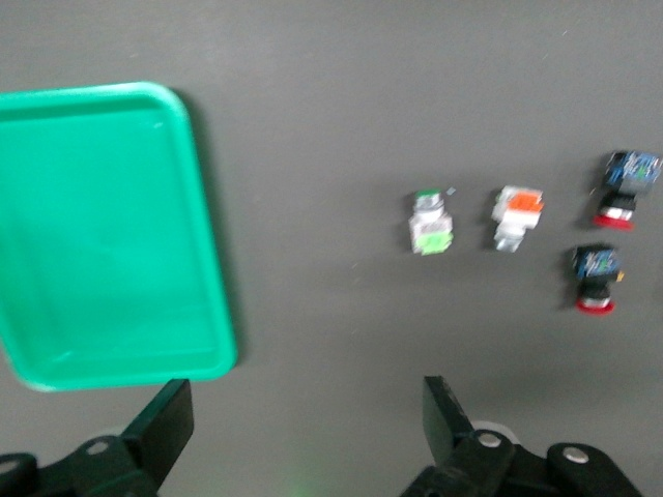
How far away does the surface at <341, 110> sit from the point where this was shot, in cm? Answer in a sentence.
The surface at <341, 110> sits about 40 centimeters away.
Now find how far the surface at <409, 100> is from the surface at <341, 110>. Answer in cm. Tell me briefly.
Roughly 7 centimeters in a straight line.
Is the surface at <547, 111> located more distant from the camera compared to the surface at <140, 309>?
Nope
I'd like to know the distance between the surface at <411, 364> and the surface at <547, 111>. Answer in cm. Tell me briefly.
About 32 centimeters, straight-line.
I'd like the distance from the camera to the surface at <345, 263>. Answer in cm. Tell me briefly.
About 46 centimeters from the camera.
